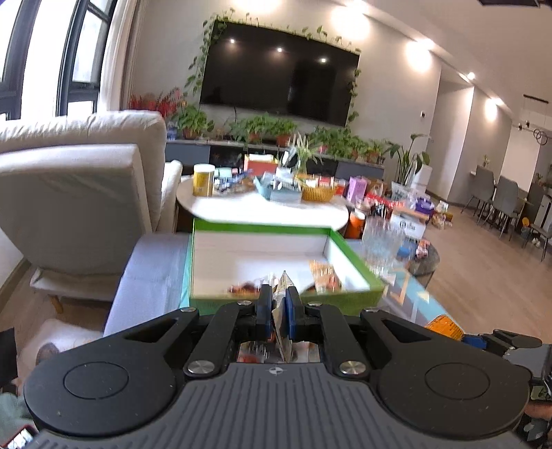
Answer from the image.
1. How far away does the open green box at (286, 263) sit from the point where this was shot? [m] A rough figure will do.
The depth is 0.51 m.
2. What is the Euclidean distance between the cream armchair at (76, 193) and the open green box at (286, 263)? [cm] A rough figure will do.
roughly 50 cm
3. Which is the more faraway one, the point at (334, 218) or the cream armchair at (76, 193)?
I'd go with the point at (334, 218).
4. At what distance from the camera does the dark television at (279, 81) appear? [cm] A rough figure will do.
The camera is 231 cm from the dark television at (279, 81).
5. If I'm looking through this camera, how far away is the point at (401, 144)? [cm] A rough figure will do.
Its depth is about 298 cm.
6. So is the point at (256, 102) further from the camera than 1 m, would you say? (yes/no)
Yes
